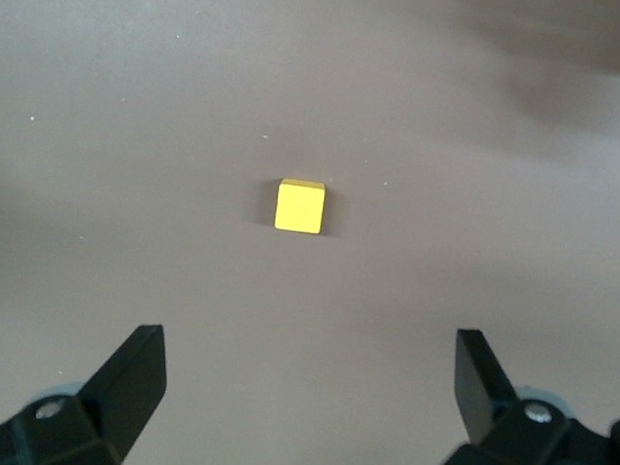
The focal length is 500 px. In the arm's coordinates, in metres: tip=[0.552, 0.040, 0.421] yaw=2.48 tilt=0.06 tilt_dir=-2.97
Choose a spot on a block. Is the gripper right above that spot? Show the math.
Block: pixel (300, 208)
Where the gripper would land: (320, 191)
Offset right in the image ≈ -0.022 m
Offset up in the image ≈ -0.019 m
Image right, in the arm's axes = (cos(yaw), sin(yaw)) = (cos(2.48), sin(2.48)) = (-0.789, 0.614)
Image up, in the arm's axes = (-sin(yaw), cos(yaw)) = (-0.614, -0.789)
Move = offset right × image right + offset up × image up = -0.022 × (-0.789, 0.614) + (-0.019) × (-0.614, -0.789) = (0.029, 0.001) m
Target = tip + move = (0.552, 0.040) + (0.029, 0.001) = (0.581, 0.041) m
Distance to move = √(0.029² + 0.001²) = 0.029 m
Lined up (within 0.02 m)? 0.029 ≥ 0.02, so no
